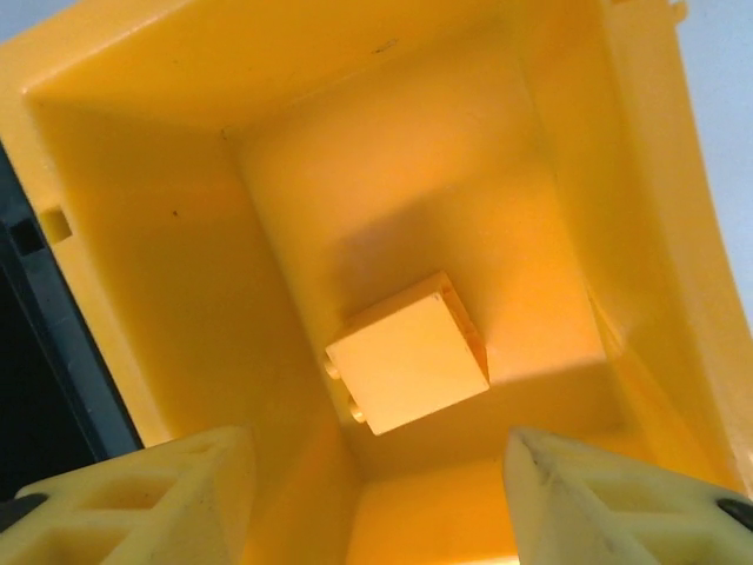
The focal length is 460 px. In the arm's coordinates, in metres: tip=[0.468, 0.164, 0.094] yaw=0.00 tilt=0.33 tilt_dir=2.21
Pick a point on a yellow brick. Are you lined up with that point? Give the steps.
Yellow brick: at (406, 365)
Going straight down, the gripper lands at: (409, 369)
Error right in the picture ≈ -0.001 m
Error up in the picture ≈ 0.002 m
Picture right, in the arm's axes = (cos(yaw), sin(yaw)) = (cos(0.00), sin(0.00)) = (1.000, 0.000)
Picture up, in the arm's axes = (-sin(yaw), cos(yaw)) = (0.000, 1.000)
Move = error right · picture right + error up · picture up = -0.001 · (1.000, 0.000) + 0.002 · (0.000, 1.000) = (-0.001, 0.002) m
New position = tip + move = (0.468, 0.164) + (-0.001, 0.002) = (0.467, 0.166) m
Length of the move = √((-0.001)² + 0.002²) = 0.002 m
Lined up (within 0.02 m)? 0.002 < 0.02, so yes
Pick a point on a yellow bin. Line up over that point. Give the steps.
Yellow bin: at (153, 177)
Going straight down, the gripper lands at: (409, 369)
Error right in the picture ≈ -0.062 m
Error up in the picture ≈ 0.055 m
Picture right, in the arm's axes = (cos(yaw), sin(yaw)) = (cos(0.00), sin(0.00)) = (1.000, 0.000)
Picture up, in the arm's axes = (-sin(yaw), cos(yaw)) = (0.000, 1.000)
Move = error right · picture right + error up · picture up = -0.062 · (1.000, 0.000) + 0.055 · (0.000, 1.000) = (-0.062, 0.055) m
New position = tip + move = (0.468, 0.164) + (-0.062, 0.055) = (0.406, 0.219) m
Length of the move = √((-0.062)² + 0.055²) = 0.083 m
Lined up to begin with (within 0.02 m)? 0.083 ≥ 0.02, so no
